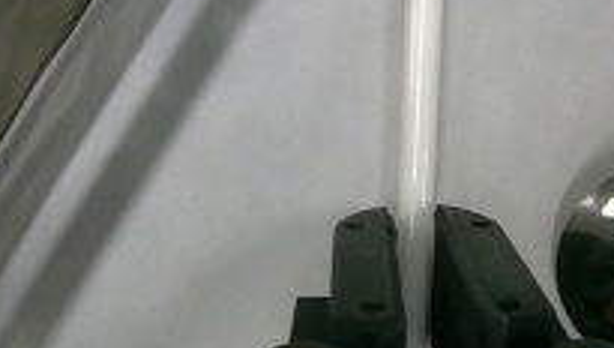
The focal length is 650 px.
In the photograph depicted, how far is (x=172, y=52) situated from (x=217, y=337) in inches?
1.96

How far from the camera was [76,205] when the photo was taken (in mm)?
114

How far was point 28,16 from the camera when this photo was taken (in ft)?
0.335

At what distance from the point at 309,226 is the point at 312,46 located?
0.032 meters

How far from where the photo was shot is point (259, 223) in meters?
0.112

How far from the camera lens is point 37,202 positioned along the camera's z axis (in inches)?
4.50

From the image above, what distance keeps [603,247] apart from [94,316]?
0.087m

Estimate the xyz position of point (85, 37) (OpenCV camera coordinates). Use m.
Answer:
(-0.038, -0.023, 0.117)

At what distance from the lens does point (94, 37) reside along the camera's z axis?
0.384 feet

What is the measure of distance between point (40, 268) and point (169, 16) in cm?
4.8

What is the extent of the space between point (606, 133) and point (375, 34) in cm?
4.4

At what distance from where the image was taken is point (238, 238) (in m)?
0.112

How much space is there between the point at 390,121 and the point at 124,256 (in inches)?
2.01

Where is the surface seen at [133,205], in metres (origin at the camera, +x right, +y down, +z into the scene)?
(-0.029, 0.006, 0.114)

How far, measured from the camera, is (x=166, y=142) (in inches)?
4.52

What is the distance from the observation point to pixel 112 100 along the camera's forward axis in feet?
0.381

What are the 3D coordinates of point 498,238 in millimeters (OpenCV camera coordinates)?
(26, 9, 85)

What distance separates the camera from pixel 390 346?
0.227ft
